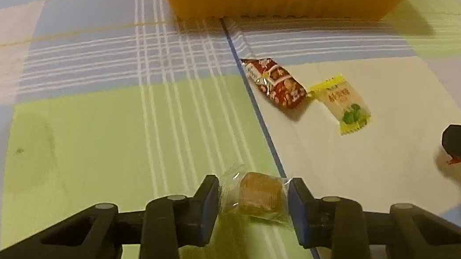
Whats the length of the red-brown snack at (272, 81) Around 0.045 m
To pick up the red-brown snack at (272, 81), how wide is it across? Around 0.023 m
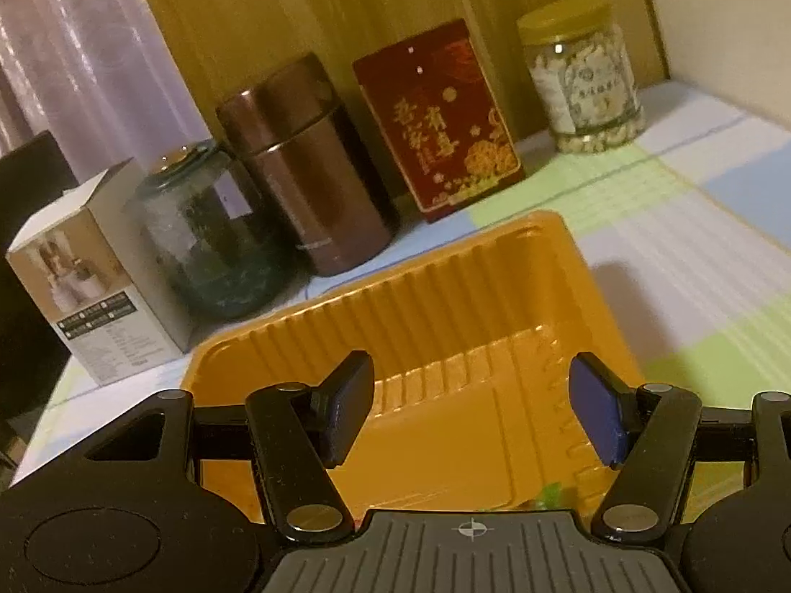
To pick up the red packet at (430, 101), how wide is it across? Around 0.103 m
